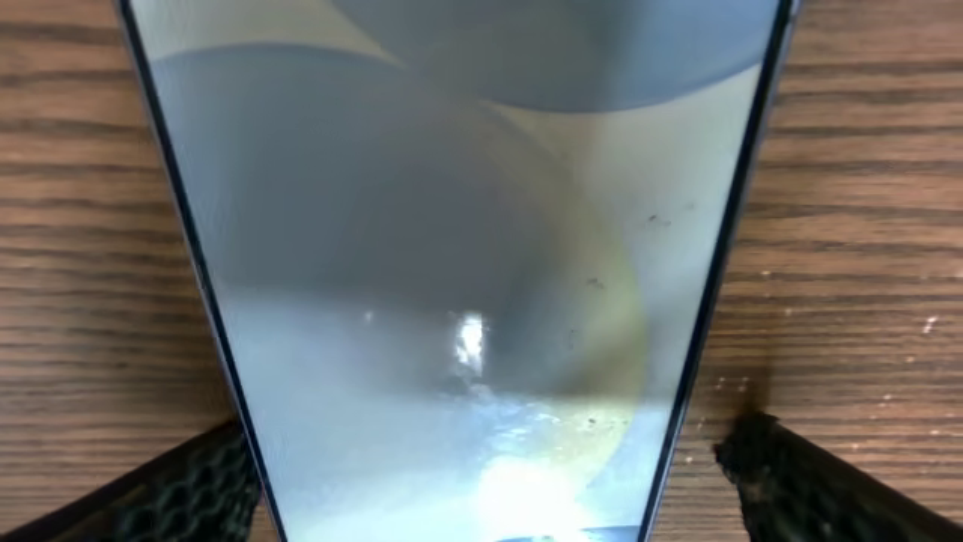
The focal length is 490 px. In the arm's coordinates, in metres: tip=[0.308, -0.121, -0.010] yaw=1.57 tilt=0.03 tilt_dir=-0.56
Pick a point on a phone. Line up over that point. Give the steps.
Phone: at (459, 164)
Where the gripper would land: (477, 444)
Offset right in the picture ≈ -0.002 m
Offset up in the picture ≈ 0.056 m
Picture right, in the arm's axes = (cos(yaw), sin(yaw)) = (cos(1.57), sin(1.57)) = (0.001, 1.000)
Picture up, in the arm's axes = (-sin(yaw), cos(yaw)) = (-1.000, 0.001)
Move = offset right × picture right + offset up × picture up = -0.002 × (0.001, 1.000) + 0.056 × (-1.000, 0.001) = (-0.056, -0.002) m
Goal = tip + move = (0.308, -0.121) + (-0.056, -0.002) = (0.252, -0.123) m
Distance to move = √((-0.056)² + (-0.002)²) = 0.056 m
Lined up before moving (within 0.02 m)? 0.056 ≥ 0.02, so no
